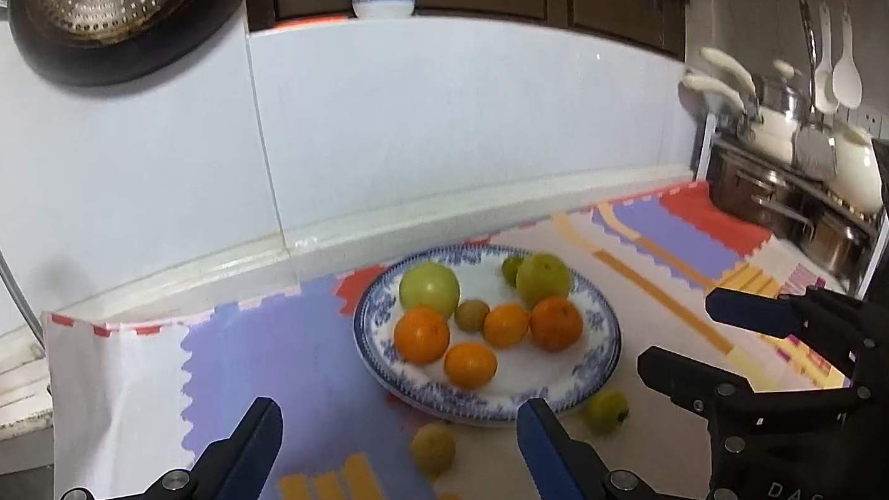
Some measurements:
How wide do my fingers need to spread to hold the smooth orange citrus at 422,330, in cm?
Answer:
~4 cm.
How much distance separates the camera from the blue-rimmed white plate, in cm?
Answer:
~25 cm.
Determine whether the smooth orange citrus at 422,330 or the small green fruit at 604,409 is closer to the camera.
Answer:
The small green fruit.
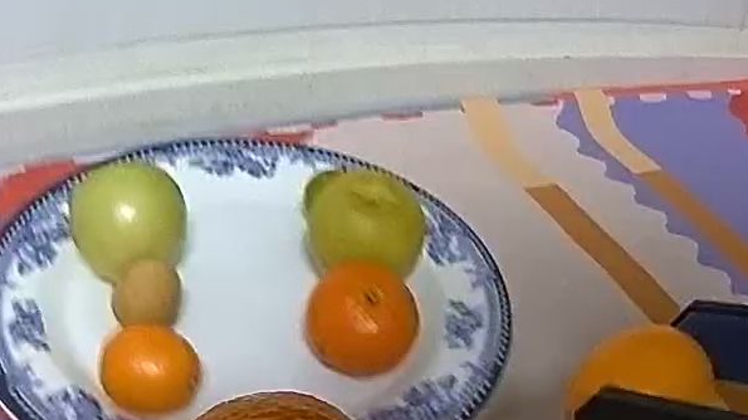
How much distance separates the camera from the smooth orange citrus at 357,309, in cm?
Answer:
~27 cm.
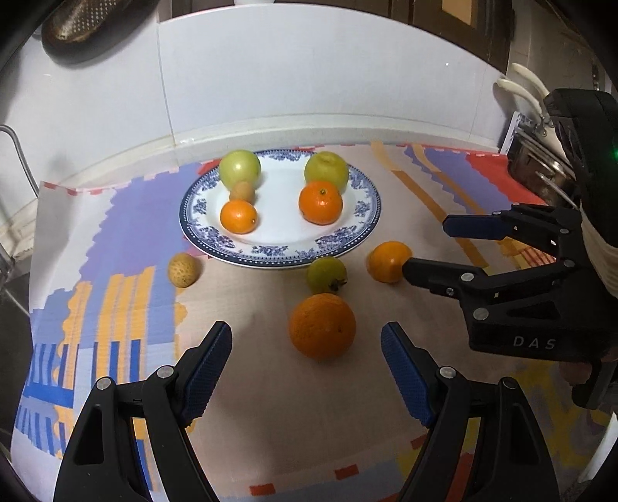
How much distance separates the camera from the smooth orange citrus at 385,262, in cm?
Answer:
~17 cm.
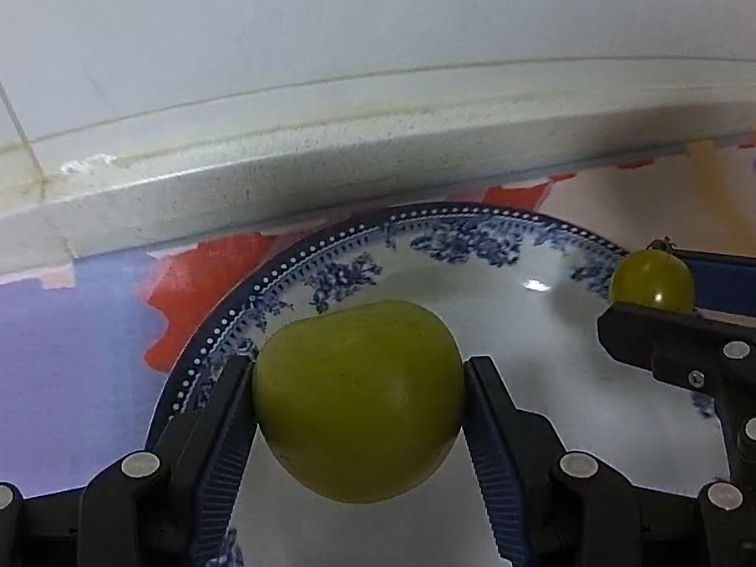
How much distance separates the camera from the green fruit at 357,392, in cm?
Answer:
~9 cm.
